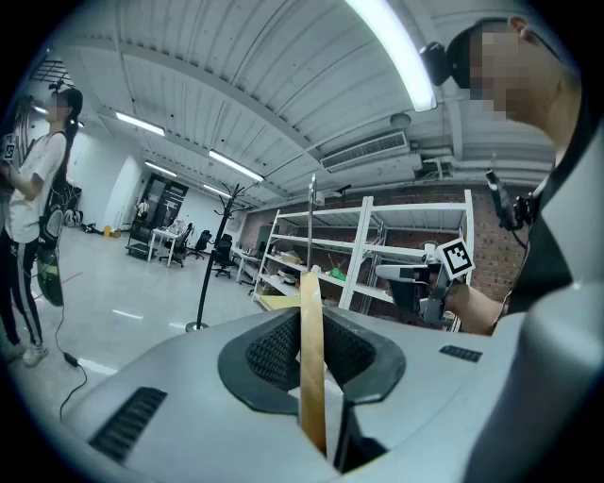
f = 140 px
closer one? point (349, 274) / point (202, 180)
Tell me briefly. Should be point (349, 274).
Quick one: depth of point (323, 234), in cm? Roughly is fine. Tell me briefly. About 273cm from the camera.
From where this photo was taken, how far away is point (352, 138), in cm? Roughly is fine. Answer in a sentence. I'd estimate 169cm.
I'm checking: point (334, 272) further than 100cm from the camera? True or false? true
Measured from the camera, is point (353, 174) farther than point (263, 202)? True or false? false
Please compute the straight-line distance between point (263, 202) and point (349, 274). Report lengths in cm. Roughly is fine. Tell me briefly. approx 513cm
